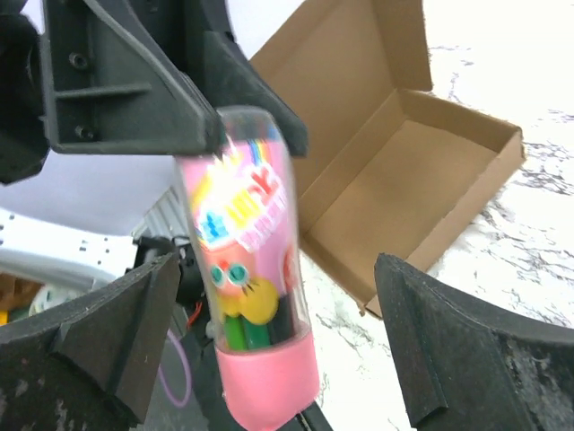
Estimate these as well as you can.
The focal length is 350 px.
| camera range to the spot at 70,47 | 14.5 cm. |
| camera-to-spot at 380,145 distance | 53.4 cm. |
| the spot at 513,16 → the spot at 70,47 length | 61.3 cm. |
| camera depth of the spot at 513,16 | 52.0 cm. |
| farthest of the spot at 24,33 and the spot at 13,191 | The spot at 13,191. |
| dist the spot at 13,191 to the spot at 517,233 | 80.9 cm. |
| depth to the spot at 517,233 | 39.1 cm. |
